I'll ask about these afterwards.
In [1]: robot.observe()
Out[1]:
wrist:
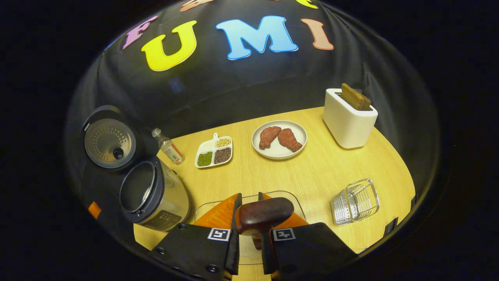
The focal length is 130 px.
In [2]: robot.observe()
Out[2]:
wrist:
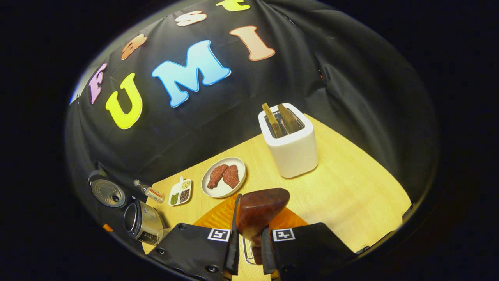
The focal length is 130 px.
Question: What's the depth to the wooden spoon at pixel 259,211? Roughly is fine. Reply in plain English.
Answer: It's about 64 mm away.

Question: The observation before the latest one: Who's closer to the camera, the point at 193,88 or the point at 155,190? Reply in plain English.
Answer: Closer: the point at 155,190

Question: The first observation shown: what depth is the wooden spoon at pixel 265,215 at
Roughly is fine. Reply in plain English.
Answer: Around 65 mm.

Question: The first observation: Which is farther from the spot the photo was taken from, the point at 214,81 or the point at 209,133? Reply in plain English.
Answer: It would be the point at 209,133.

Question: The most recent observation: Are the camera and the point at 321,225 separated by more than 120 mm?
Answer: no

